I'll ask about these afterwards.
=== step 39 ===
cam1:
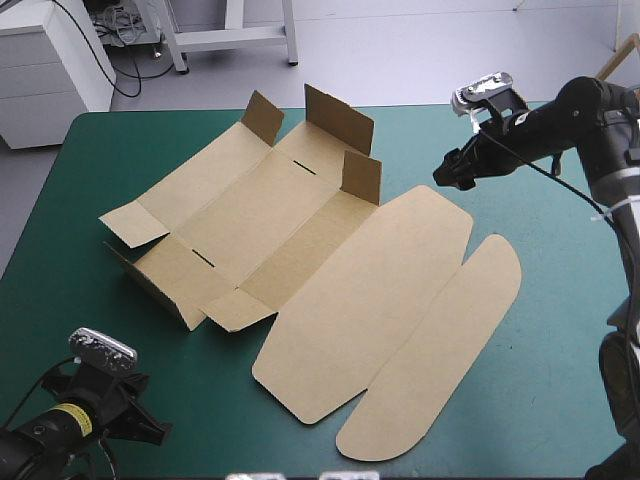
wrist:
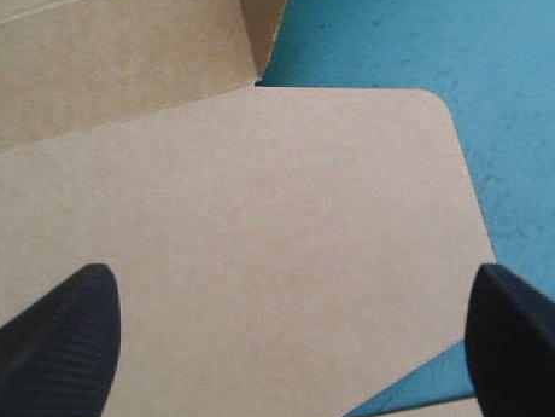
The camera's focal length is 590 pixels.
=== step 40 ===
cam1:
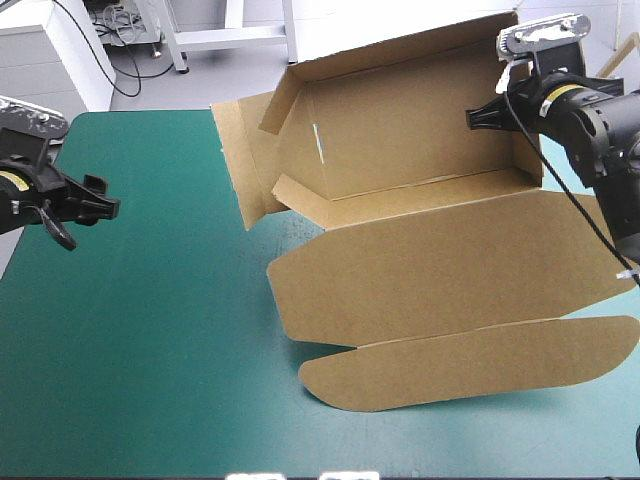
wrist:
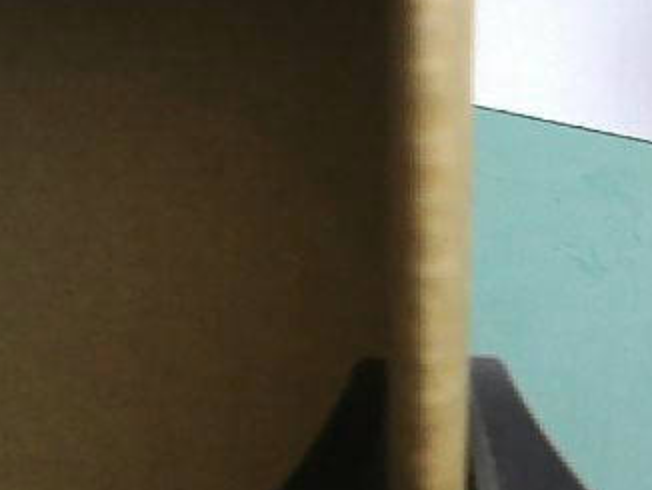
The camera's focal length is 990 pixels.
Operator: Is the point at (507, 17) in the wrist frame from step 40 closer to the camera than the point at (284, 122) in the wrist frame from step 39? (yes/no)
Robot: no
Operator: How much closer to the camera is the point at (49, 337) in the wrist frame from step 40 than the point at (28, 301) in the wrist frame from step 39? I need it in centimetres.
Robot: 16.8
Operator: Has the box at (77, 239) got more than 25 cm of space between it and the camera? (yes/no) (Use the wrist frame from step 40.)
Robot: no
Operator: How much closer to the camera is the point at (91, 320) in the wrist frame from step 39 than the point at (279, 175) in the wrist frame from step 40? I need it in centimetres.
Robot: 6.4
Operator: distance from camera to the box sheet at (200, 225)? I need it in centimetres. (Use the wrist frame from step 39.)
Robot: 34.7
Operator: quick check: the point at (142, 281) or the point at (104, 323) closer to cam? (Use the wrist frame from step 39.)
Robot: point at (104, 323)
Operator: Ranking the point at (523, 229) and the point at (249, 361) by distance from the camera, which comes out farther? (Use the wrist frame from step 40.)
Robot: point at (523, 229)
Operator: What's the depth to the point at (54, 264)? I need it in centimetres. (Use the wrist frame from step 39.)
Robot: 35.1
